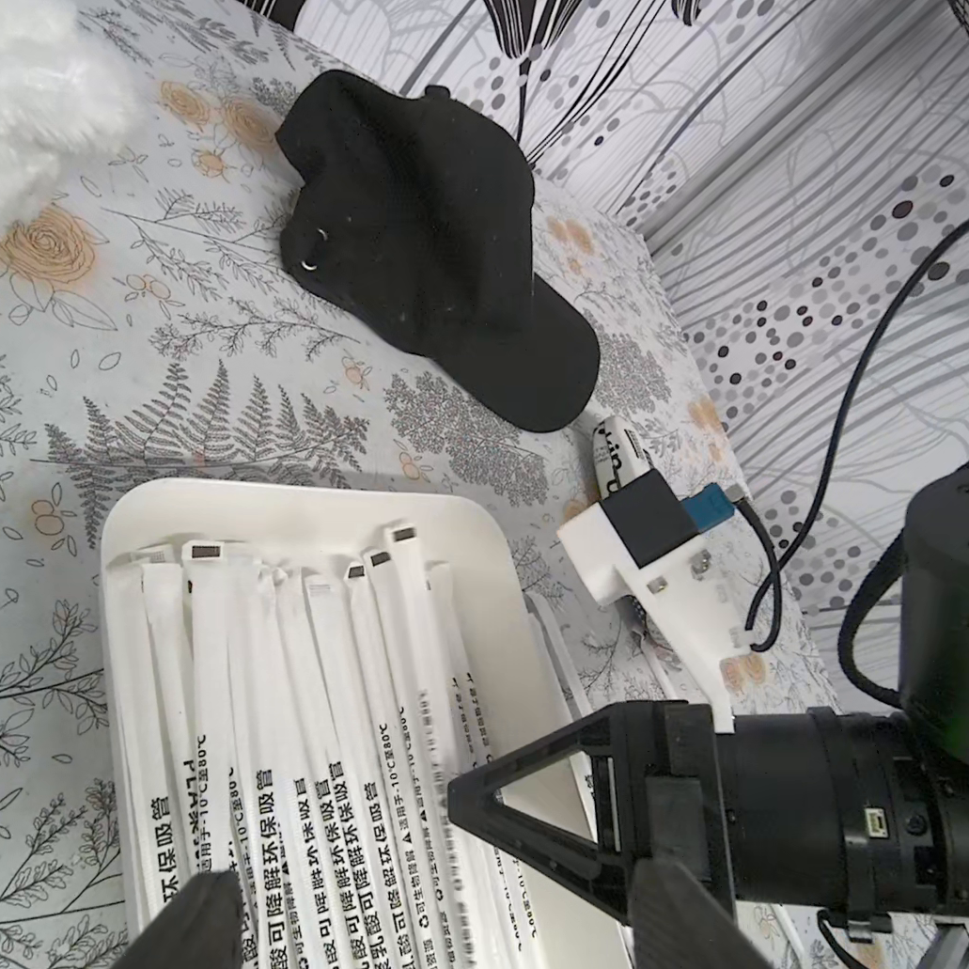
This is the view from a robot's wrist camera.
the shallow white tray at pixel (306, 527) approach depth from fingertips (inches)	7.2
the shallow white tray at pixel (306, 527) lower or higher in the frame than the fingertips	higher
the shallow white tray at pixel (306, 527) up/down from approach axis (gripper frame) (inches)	down: 1.3
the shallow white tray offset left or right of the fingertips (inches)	left: 2.0
